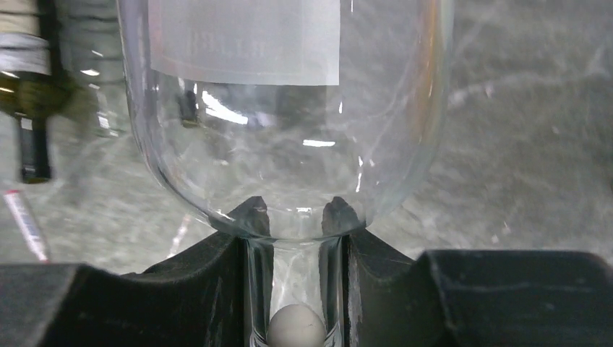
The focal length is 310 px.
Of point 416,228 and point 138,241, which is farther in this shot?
point 138,241

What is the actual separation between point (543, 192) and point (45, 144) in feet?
1.79

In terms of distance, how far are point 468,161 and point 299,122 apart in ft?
0.91

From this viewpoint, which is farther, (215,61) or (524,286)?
(215,61)

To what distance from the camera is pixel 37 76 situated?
34.9 centimetres

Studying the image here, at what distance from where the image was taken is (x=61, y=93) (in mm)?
376

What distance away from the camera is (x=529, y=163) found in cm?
32.3

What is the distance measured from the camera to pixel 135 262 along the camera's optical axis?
37.2 cm

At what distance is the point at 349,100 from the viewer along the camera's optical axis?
0.383ft

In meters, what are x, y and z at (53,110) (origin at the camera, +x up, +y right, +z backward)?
(0.074, -0.309, -0.370)

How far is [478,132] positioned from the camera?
33.4 centimetres

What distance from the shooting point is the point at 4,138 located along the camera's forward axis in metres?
0.42

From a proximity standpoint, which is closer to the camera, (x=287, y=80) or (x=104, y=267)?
(x=287, y=80)

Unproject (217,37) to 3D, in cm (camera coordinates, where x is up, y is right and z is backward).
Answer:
(4.5, -3.1, -10.4)

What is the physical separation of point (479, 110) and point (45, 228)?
542mm

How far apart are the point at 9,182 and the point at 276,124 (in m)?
0.49

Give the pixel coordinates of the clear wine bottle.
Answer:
[289, 108]

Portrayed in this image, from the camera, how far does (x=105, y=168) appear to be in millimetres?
394
